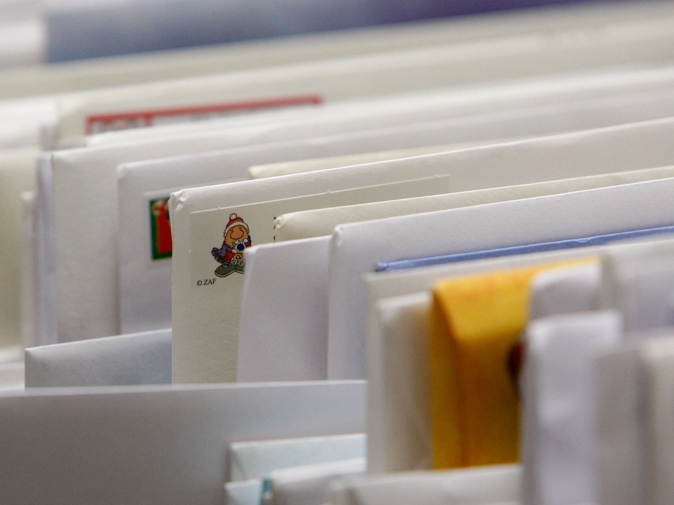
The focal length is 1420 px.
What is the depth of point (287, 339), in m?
0.33
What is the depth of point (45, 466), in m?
0.32
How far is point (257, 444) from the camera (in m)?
0.32
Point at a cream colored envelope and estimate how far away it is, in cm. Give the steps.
Position in the image: (4, 232)
Opposite edges: (1, 344), (7, 149)
Apparent span = √((7 - 1)² + (344 - 149)²) = 195 px
Real span ≈ 6.8 cm
Depth = focal length × real span / apparent span = 1420 × 6.8 / 195 = 49.5 cm
